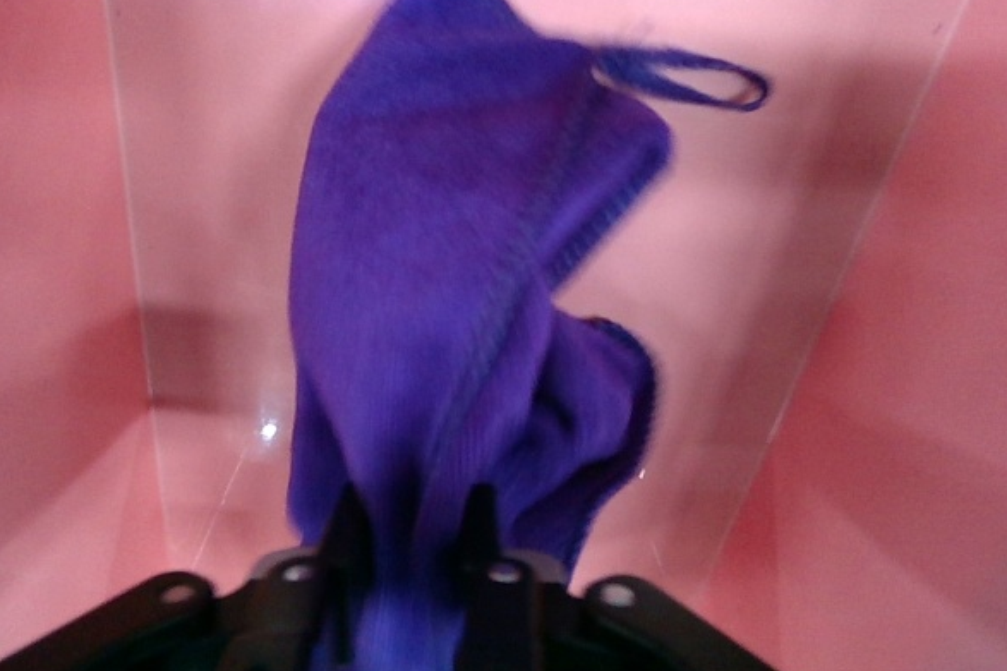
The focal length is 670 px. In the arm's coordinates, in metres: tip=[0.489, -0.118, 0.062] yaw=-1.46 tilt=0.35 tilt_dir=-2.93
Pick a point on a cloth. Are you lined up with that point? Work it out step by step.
Cloth: at (446, 246)
Where the gripper would land: (423, 524)
Offset right in the image ≈ 0.008 m
Offset up in the image ≈ 0.069 m
Image right, in the arm's axes = (cos(yaw), sin(yaw)) = (cos(-1.46), sin(-1.46)) = (0.111, -0.994)
Image up, in the arm's axes = (-sin(yaw), cos(yaw)) = (0.994, 0.111)
Move = offset right * image right + offset up * image up = 0.008 * (0.111, -0.994) + 0.069 * (0.994, 0.111) = (0.069, 0.000) m
Target = tip + move = (0.489, -0.118) + (0.069, 0.000) = (0.558, -0.118) m
Distance to move = sqrt(0.069^2 + 0.000^2) = 0.069 m
Lined up (within 0.02 m)? 0.069 >= 0.02, so no
